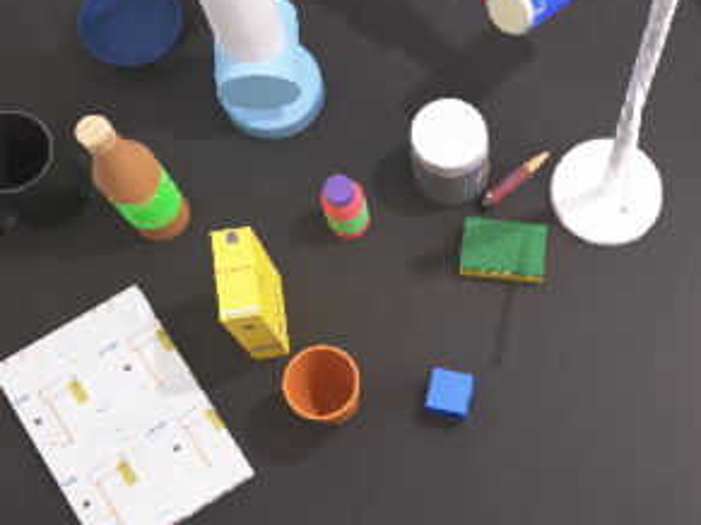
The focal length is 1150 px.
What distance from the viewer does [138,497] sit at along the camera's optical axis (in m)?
1.23

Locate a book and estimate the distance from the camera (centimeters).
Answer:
[121,425], 125.3 centimeters

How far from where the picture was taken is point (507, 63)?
4.410 ft

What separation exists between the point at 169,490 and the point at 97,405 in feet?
0.38

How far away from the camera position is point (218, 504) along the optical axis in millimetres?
1234

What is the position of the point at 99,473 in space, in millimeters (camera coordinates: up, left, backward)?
(-214, 246, -1241)

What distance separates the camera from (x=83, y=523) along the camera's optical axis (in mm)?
1228

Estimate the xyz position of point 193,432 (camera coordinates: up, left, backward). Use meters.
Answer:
(-0.175, 0.156, -1.243)

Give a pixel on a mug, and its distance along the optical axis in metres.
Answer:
[15,162], 1.350 metres

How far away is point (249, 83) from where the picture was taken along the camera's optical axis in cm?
122.7

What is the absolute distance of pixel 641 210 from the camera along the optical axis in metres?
1.26

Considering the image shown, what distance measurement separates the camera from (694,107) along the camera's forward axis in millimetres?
1306

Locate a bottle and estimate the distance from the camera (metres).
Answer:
(345, 208), 1.227 metres

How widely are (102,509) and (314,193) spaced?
39.5 centimetres

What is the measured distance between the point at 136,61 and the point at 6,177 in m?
0.19

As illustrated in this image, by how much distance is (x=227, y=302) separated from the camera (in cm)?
111.5
